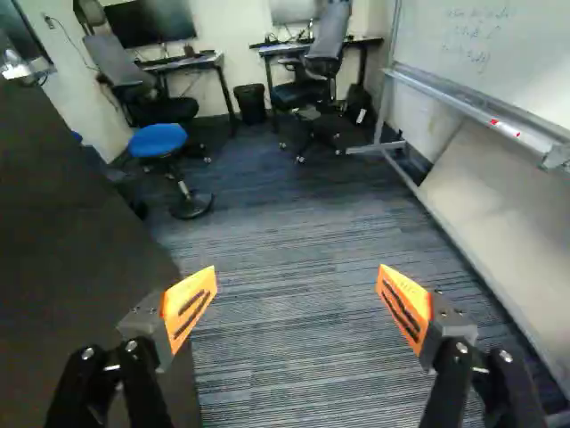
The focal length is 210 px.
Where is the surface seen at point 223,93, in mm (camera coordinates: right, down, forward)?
(-840, -1561, 2534)

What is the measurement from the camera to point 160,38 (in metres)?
2.163

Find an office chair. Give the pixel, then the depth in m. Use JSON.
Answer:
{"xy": [130, 69], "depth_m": 1.696}

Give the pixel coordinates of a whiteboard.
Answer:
(533, 76)

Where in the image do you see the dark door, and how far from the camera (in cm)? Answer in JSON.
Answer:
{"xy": [70, 231], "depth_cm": 46.9}

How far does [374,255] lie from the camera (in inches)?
46.35

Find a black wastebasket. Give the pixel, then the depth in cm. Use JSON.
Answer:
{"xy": [249, 103], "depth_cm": 257.8}

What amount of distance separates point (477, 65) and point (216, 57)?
2.222 meters

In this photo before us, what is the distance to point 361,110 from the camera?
91.82 inches

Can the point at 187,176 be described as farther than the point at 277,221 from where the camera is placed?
Yes

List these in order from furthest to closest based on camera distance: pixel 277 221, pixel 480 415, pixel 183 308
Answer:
pixel 277 221 > pixel 480 415 > pixel 183 308

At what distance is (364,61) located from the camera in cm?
247.6

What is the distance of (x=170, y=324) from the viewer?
122mm

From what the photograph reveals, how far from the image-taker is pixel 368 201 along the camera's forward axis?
149.7cm

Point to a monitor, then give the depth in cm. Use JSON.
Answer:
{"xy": [151, 20], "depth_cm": 204.7}

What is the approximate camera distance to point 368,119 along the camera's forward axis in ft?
8.137

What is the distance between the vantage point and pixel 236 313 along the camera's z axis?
39.90 inches

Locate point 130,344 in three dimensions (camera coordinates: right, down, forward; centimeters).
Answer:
(-7.9, 5.9, 10.1)

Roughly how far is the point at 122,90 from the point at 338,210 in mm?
1795

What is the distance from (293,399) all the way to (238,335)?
33.3 centimetres

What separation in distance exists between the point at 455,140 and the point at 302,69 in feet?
4.690

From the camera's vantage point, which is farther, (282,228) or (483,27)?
(282,228)

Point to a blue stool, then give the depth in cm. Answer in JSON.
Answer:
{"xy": [159, 139], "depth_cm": 117.6}
